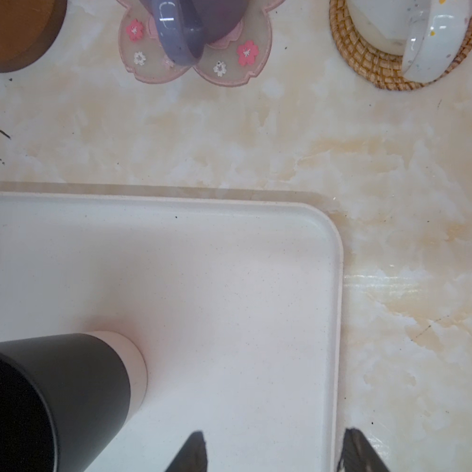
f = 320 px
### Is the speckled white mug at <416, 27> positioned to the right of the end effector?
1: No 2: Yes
2

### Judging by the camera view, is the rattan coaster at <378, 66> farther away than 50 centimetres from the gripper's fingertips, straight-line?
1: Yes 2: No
2

